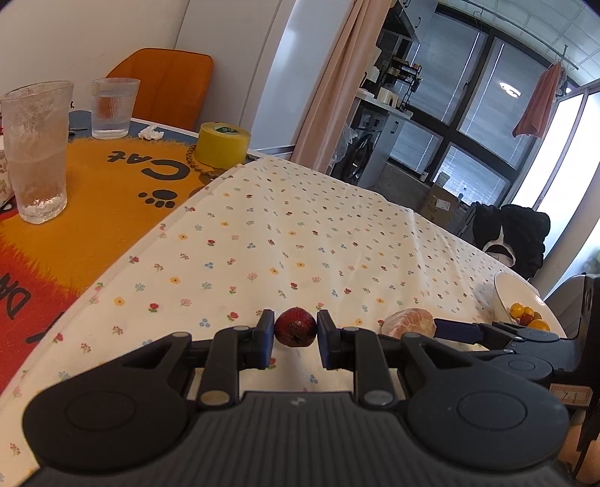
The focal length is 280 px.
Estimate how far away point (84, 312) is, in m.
0.141
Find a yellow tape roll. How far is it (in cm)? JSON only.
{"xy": [221, 147], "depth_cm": 36.7}
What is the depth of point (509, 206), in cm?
105.0
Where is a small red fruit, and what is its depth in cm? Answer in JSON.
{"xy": [294, 325], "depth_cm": 13.3}
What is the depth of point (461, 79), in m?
2.005
